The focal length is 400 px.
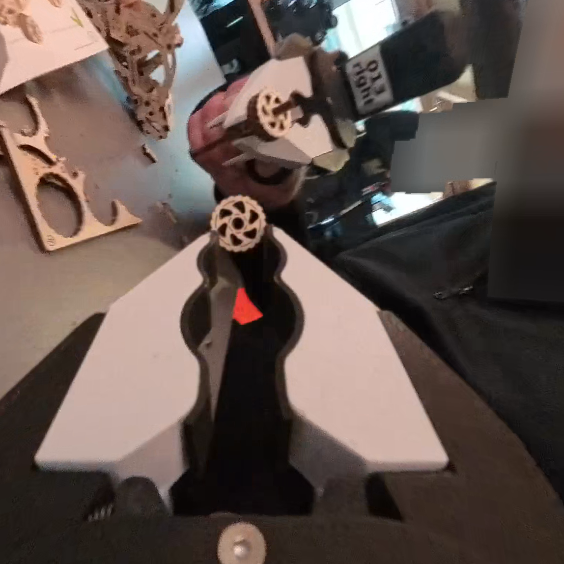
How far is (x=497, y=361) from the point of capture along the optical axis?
10.46 inches

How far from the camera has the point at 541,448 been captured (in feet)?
0.745

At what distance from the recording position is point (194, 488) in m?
0.227

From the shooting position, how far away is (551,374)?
0.821 ft

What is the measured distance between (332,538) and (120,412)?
0.131ft

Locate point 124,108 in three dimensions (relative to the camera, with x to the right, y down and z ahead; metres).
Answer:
(-0.125, -0.136, 0.296)

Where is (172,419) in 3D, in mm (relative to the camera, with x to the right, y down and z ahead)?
(-20, 24, 68)

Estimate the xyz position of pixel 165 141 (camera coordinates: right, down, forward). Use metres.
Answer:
(-0.111, -0.132, 0.357)

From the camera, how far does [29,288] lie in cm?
15.6

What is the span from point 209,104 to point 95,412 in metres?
0.271

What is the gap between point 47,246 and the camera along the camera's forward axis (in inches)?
6.60

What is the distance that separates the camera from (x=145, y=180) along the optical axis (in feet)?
0.955

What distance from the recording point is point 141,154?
29.8 centimetres

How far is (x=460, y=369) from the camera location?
269 mm
